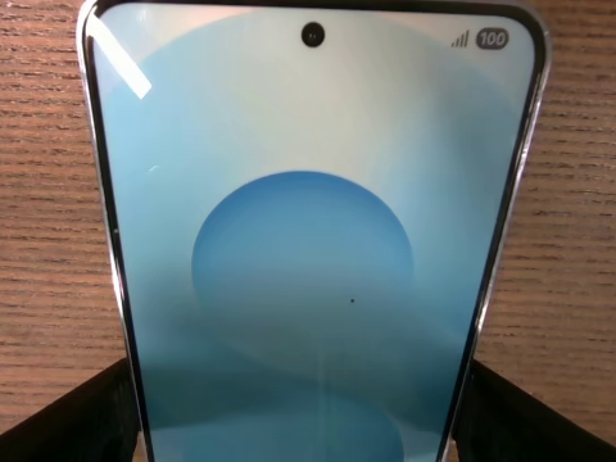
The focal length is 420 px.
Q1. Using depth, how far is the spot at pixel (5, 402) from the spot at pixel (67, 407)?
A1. Approximately 52 millimeters

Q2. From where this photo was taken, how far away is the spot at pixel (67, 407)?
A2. Approximately 67 millimeters

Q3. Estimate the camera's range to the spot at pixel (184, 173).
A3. Approximately 69 millimeters

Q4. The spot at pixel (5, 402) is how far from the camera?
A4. Approximately 102 millimeters

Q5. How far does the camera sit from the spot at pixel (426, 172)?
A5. Approximately 70 millimeters

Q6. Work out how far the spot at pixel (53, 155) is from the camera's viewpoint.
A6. Approximately 79 millimeters

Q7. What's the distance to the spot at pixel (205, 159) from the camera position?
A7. Approximately 69 millimeters

